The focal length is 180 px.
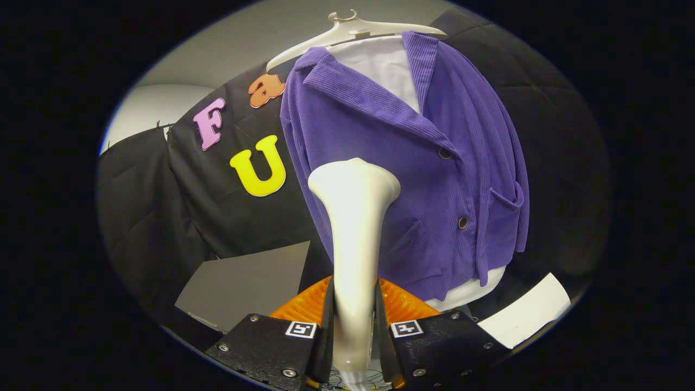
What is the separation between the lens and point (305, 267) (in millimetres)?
328

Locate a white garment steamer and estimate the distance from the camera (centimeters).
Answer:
(354, 217), 13.1 centimeters

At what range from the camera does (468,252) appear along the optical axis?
0.235m

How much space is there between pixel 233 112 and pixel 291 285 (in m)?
0.968

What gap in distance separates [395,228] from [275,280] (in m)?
0.265

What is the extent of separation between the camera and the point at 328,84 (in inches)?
7.02

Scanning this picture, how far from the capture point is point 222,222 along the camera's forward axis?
0.796m

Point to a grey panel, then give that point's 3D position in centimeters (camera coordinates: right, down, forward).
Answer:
[244, 285], at (-24.2, 21.2, 30.3)

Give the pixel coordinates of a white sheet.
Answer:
(523, 317)

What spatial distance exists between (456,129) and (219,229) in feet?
3.682

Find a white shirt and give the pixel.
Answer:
(383, 62)

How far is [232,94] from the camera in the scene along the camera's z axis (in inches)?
24.58

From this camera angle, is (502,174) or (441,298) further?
(441,298)

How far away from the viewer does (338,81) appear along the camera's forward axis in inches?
7.02

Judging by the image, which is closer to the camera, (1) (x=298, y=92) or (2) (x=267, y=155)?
(1) (x=298, y=92)

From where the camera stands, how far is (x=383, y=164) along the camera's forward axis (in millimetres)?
222

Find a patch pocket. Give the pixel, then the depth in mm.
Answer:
(505, 222), 210 mm

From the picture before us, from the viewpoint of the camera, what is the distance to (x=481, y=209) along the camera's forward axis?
0.208 meters

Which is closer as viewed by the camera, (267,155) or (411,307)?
(411,307)

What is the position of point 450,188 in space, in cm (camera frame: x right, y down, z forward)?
(13.3, -2.2, 21.4)

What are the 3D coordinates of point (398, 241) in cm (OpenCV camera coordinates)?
(6.7, 6.6, 24.9)

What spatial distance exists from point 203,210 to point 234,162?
383 millimetres

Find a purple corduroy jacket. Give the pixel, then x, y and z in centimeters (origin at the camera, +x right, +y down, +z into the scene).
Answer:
(412, 163), at (7.8, -5.8, 21.5)
